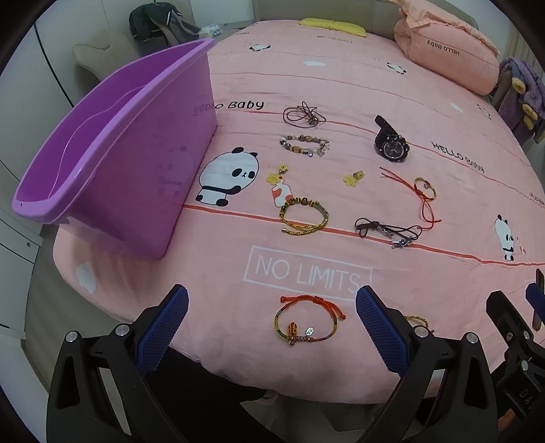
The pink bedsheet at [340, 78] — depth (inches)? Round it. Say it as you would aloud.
Nineteen inches
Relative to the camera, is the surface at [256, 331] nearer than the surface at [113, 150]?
No
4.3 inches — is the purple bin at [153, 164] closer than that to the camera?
No
